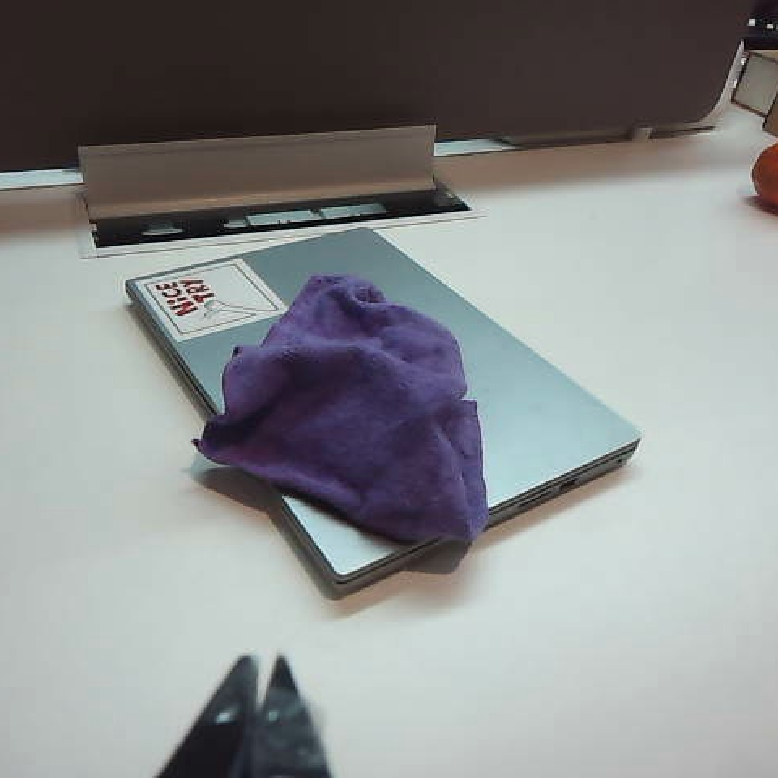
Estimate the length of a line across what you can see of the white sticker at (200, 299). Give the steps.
Real span ≈ 8.7 cm
Opposite edges: (158, 310), (265, 284)
Apparent span = √((265 − 158)² + (310 − 284)²) = 110 px
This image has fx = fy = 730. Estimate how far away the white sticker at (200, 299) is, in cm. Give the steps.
Distance = focal length × real span ÷ apparent span = 730 × 8.7 ÷ 110 = 57.7 cm
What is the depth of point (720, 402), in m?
0.531
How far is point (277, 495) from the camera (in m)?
0.413
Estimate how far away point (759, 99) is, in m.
1.091
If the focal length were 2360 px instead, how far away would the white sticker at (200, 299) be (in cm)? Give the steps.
Distance = focal length × real span ÷ apparent span = 2360 × 8.7 ÷ 110 = 186.7 cm
